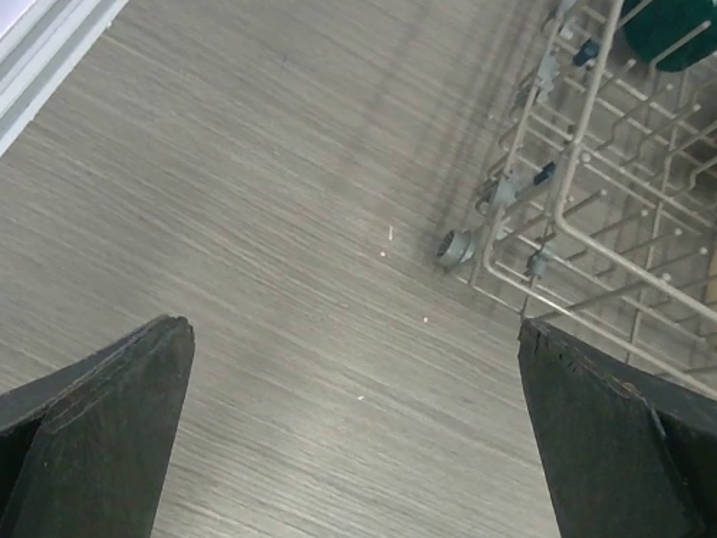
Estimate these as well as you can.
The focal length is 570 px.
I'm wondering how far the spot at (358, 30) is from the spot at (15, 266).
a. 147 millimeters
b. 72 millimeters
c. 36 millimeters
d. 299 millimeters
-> d
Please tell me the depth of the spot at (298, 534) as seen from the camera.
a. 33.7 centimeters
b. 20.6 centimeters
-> a
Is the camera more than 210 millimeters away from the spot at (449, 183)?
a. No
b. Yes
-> b
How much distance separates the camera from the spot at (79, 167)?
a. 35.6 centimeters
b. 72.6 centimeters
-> a
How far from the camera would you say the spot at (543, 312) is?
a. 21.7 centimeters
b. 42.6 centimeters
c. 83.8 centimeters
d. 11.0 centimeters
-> b
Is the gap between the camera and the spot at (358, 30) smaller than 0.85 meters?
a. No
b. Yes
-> b
